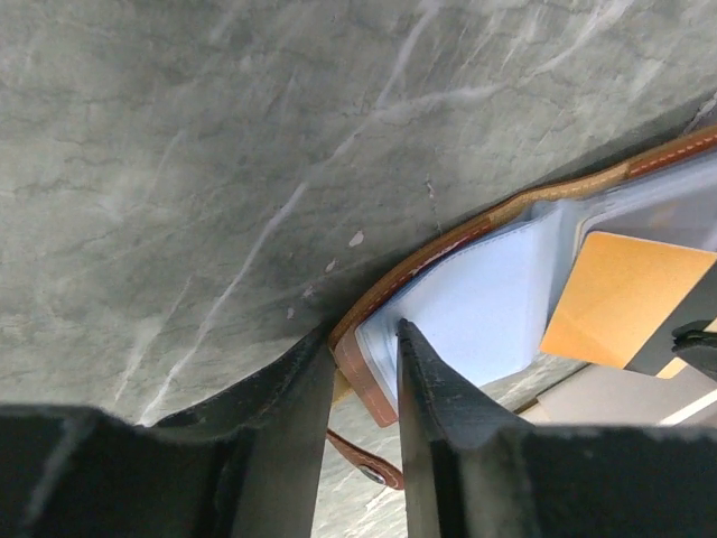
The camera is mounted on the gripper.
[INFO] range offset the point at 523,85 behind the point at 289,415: 2.7 centimetres
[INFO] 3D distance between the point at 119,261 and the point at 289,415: 5.1 centimetres
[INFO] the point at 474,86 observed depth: 10.6 centimetres
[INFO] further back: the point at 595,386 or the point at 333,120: The point at 595,386
